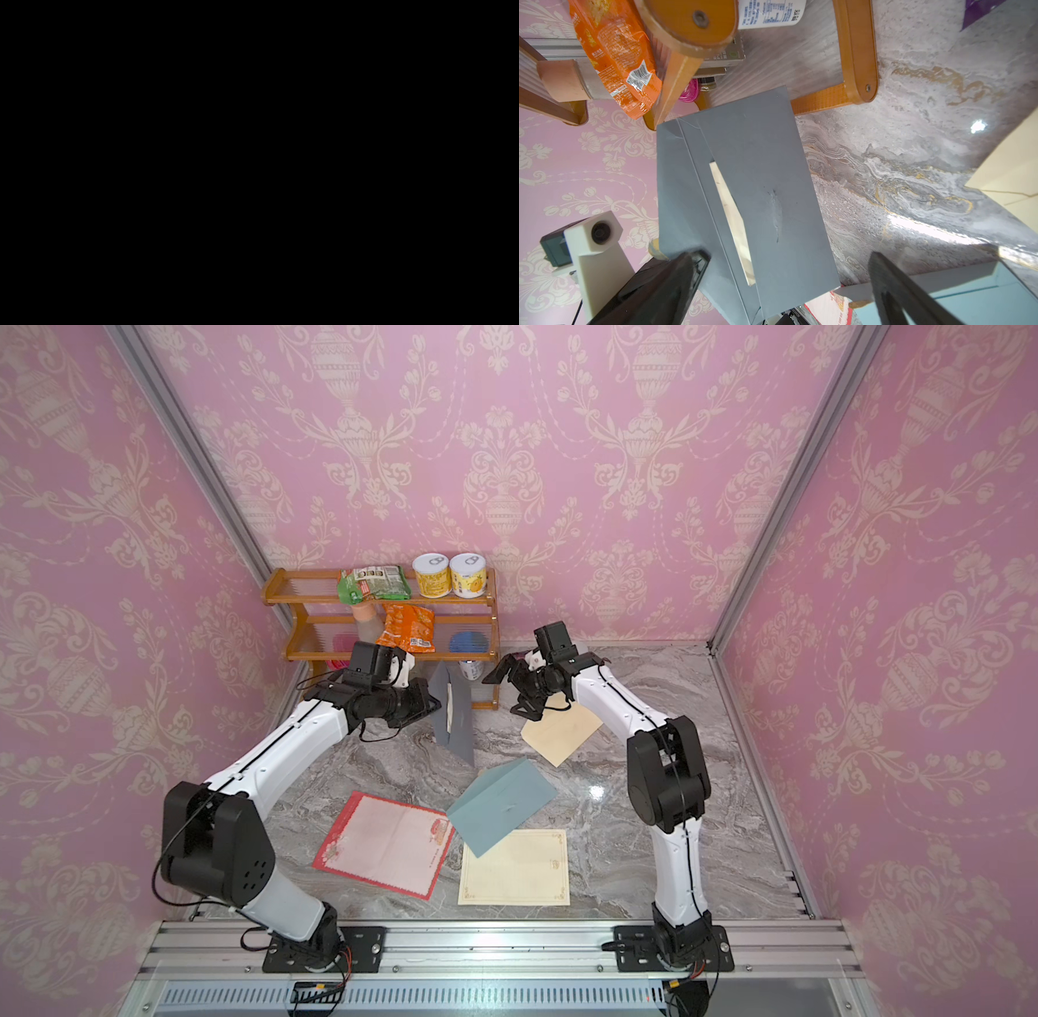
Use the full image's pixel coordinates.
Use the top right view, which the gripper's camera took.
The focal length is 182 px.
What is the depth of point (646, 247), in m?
0.557
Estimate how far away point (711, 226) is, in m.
0.181
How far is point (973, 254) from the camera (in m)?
0.154
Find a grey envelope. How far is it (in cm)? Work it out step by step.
Pixel: (772, 168)
Edges: (658, 236), (814, 192)
Span in pixels = √((814 - 658)² + (236 - 192)²) = 162 px
True span ≈ 16.0 cm
Depth = focal length · true span / span in pixels = 182 · 16.0 / 162 = 18.0 cm
